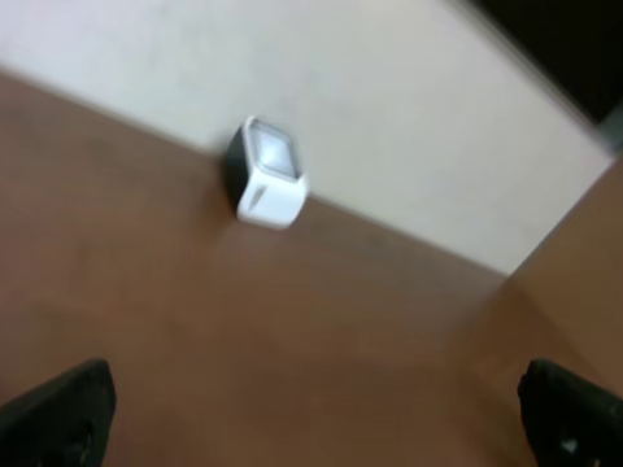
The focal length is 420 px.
<question>please estimate depth for pixel (78, 356)
In inches, please. Round it.</question>
<answer>Looking through the camera, pixel (78, 356) is about 11in away.</answer>
<question>what depth is pixel (277, 340) at
In inches, please. Round it.</question>
<answer>Along the camera's viewing axis, pixel (277, 340) is 15in out.</answer>
<question>Depth reading at pixel (621, 114)? In inches, please. Round it.</question>
<answer>Relative to the camera, pixel (621, 114) sits at a depth of 33in.</answer>
<question>camera to pixel (66, 340) distance pls
In inches, please. Round it.</question>
<answer>In this image, the depth of pixel (66, 340) is roughly 11in.</answer>
<question>From where this photo was taken, how far away is pixel (249, 122)? In inches, please. Round it.</question>
<answer>Seen from the camera, pixel (249, 122) lies at a depth of 21in.</answer>
<question>pixel (343, 122) vs pixel (252, 22), which is further away</question>
<answer>Of pixel (343, 122) and pixel (252, 22), the more remote from the camera is pixel (343, 122).</answer>
<question>what's the real distance pixel (249, 122) to pixel (66, 340)
In inches, please. Round it.</question>
<answer>Pixel (249, 122) and pixel (66, 340) are 14in apart.</answer>
